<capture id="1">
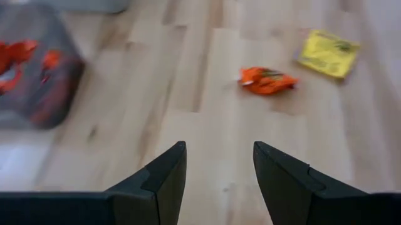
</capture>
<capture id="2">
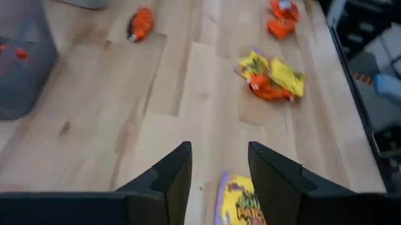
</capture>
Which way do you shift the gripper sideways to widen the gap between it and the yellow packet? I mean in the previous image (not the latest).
Left.
